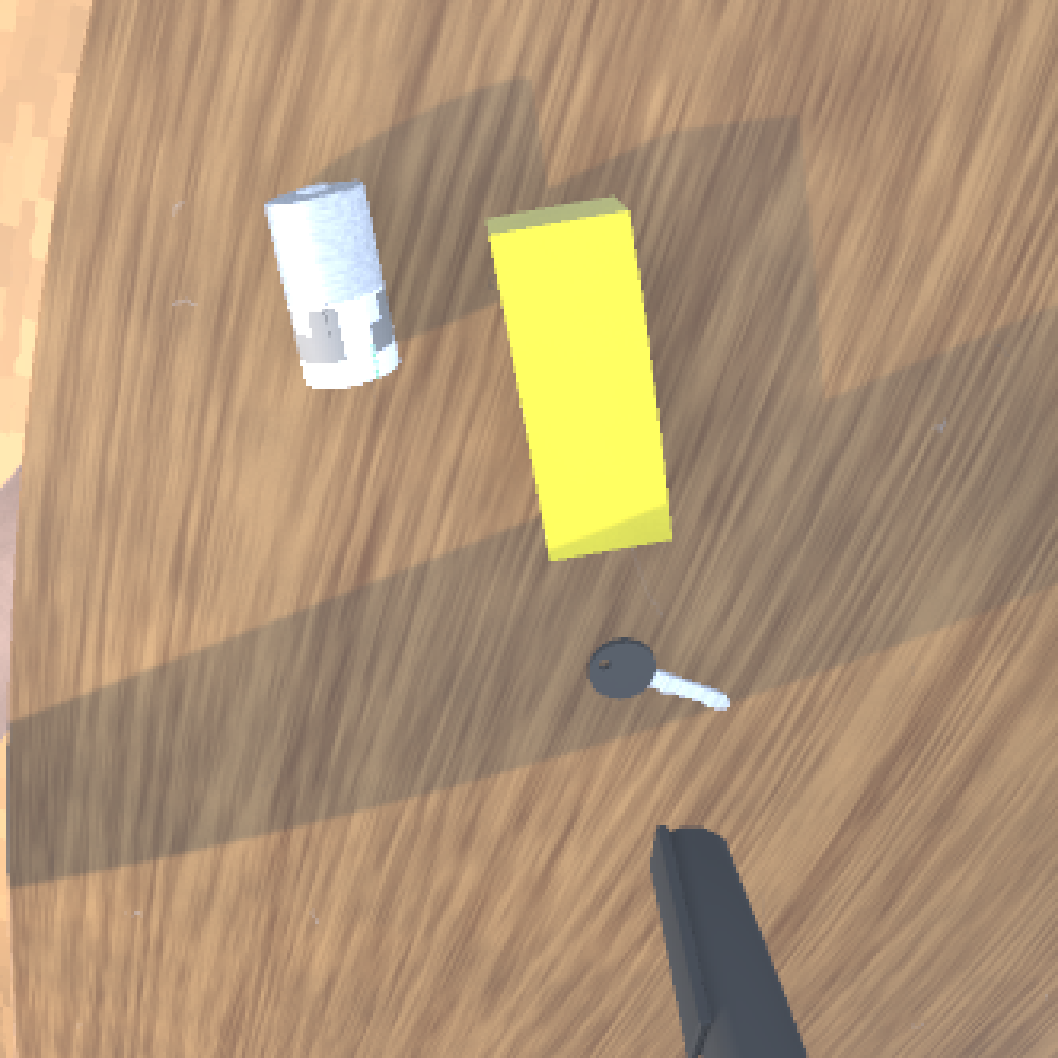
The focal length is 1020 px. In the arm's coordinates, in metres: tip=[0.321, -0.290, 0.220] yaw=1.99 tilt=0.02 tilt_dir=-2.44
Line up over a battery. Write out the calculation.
Battery: at (333, 285)
Where the gripper would land: (365, 335)
Offset right in the image ≈ -0.008 m
Offset up in the image ≈ 0.014 m
Image right, in the arm's axes = (cos(yaw), sin(yaw)) = (cos(1.99), sin(1.99)) = (-0.407, 0.913)
Image up, in the arm's axes = (-sin(yaw), cos(yaw)) = (-0.913, -0.407)
Move = offset right · image right + offset up · image up = -0.008 · (-0.407, 0.913) + 0.014 · (-0.913, -0.407) = (-0.010, -0.013) m
Target = tip + move = (0.321, -0.290) + (-0.010, -0.013) = (0.311, -0.303) m
Distance to move = √((-0.010)² + (-0.013)²) = 0.016 m
Lined up already (within 0.02 m)? 0.016 < 0.02, so yes
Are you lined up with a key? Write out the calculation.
Key: at (642, 673)
Where the gripper would land: (365, 335)
Offset right in the image ≈ 0.084 m
Offset up in the image ≈ -0.122 m
Image right, in the arm's axes = (cos(yaw), sin(yaw)) = (cos(1.99), sin(1.99)) = (-0.407, 0.913)
Image up, in the arm's axes = (-sin(yaw), cos(yaw)) = (-0.913, -0.407)
Move = offset right · image right + offset up · image up = 0.084 · (-0.407, 0.913) + (-0.122) · (-0.913, -0.407) = (0.077, 0.126) m
Target = tip + move = (0.321, -0.290) + (0.077, 0.126) = (0.398, -0.164) m
Distance to move = √(0.077² + 0.126²) = 0.148 m
Lined up (within 0.02 m)? 0.148 ≥ 0.02, so no
